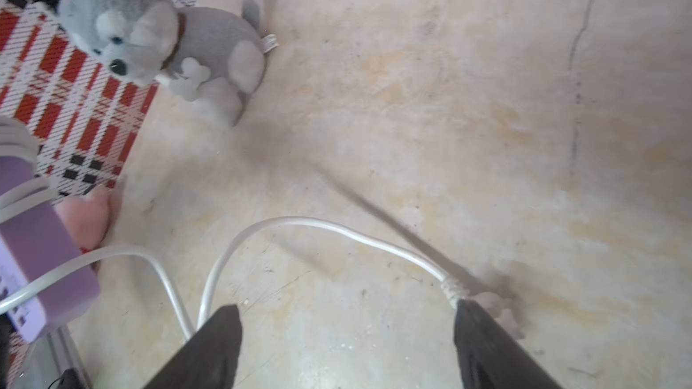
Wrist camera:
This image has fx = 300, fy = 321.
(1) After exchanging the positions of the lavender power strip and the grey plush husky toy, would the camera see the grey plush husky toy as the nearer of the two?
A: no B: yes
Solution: B
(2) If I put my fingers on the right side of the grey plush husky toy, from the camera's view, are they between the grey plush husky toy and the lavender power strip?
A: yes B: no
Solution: B
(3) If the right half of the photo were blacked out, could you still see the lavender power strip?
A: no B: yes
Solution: B
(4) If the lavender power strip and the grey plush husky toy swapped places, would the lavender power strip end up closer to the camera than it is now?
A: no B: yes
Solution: A
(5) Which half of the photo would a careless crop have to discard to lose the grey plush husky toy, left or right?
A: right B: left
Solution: B
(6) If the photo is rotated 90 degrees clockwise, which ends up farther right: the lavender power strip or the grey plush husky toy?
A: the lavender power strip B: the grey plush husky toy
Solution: B
